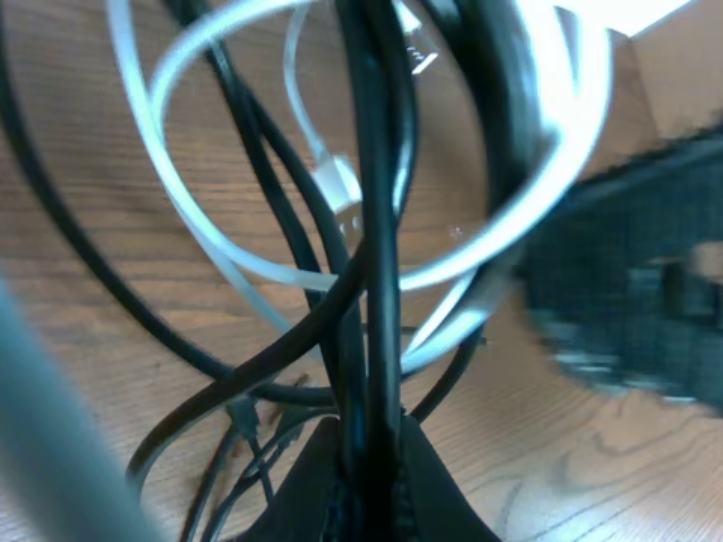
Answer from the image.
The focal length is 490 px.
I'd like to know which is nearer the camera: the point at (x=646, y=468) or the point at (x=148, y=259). Measured from the camera, the closer of the point at (x=646, y=468) and the point at (x=148, y=259) is the point at (x=148, y=259).
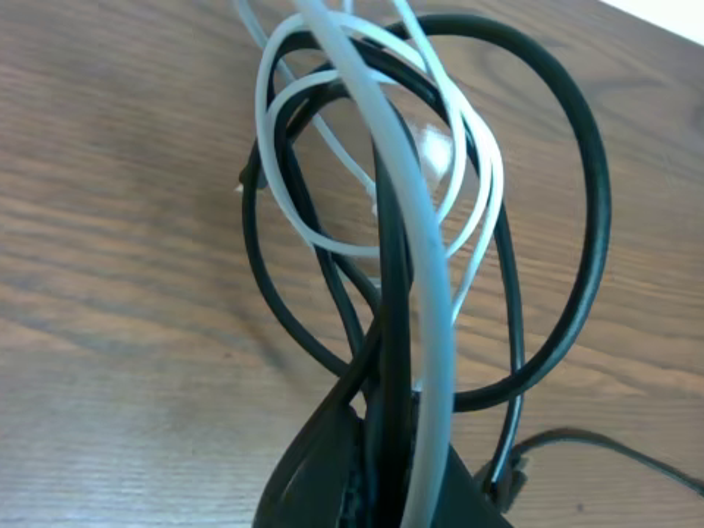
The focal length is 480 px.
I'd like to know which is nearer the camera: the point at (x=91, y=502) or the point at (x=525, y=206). Measured from the camera, the closer of the point at (x=91, y=502) and the point at (x=525, y=206) is the point at (x=91, y=502).
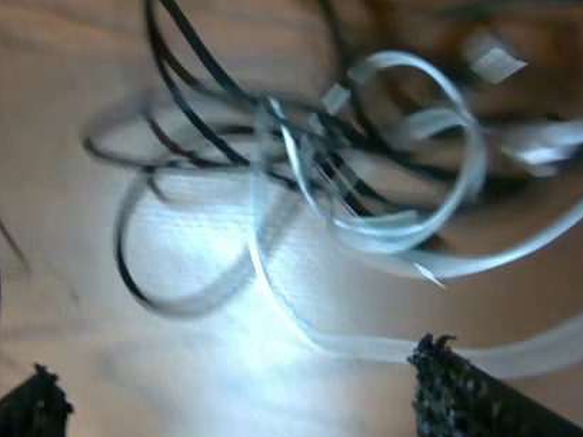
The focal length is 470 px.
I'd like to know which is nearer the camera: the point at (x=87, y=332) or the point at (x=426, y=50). Measured from the camera, the closer of the point at (x=87, y=332) and the point at (x=426, y=50) is the point at (x=426, y=50).
